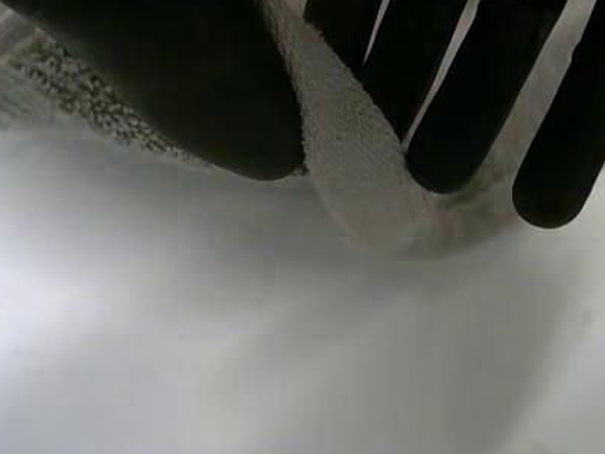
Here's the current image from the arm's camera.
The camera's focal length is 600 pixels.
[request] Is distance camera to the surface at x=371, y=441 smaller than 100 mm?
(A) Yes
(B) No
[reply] B
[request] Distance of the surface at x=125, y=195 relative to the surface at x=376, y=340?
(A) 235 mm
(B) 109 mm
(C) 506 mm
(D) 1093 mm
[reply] B
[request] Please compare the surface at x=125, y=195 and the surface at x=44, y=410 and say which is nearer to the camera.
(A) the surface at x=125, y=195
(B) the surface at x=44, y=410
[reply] B
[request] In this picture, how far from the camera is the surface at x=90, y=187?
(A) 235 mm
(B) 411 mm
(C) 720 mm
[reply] A
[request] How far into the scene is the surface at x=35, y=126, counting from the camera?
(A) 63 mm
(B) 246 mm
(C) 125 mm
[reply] B
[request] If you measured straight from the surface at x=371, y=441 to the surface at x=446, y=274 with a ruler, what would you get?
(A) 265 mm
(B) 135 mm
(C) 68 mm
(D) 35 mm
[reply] C
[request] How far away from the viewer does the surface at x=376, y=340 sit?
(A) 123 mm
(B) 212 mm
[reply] B
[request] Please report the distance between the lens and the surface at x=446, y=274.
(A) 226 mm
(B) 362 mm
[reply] A
